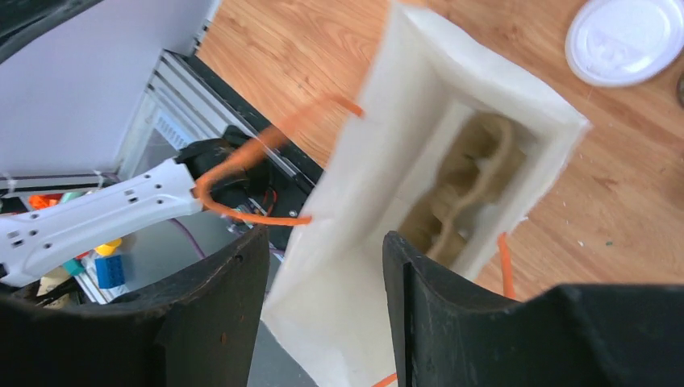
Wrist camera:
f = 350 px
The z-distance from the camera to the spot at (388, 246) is 4.9 inches.
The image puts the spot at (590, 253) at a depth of 14.9 inches.
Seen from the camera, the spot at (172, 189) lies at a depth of 15.7 inches.
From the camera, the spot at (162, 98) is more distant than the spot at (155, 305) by 22.9 inches.
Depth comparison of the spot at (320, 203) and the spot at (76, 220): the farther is the spot at (76, 220).
